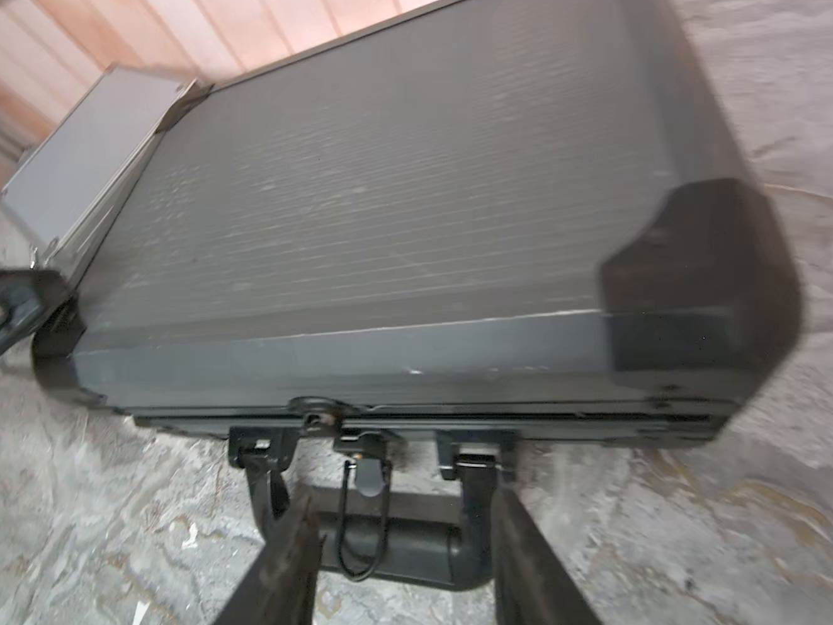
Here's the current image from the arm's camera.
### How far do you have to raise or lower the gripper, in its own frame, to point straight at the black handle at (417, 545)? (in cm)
down 11.1

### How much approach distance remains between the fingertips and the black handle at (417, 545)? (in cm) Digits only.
6.4

